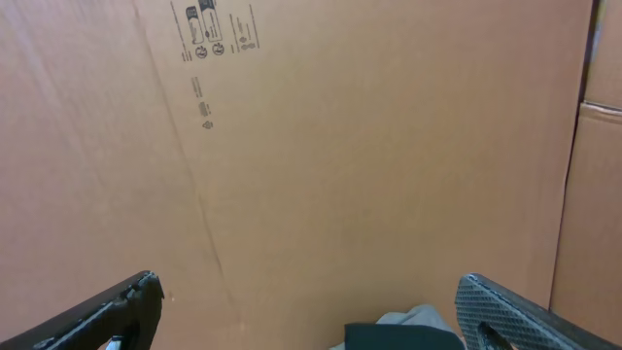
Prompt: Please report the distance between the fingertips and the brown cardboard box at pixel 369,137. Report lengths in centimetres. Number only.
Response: 43.9

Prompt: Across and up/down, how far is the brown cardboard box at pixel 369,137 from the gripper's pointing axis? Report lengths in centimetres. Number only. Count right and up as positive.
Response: [9.7, -8.8]

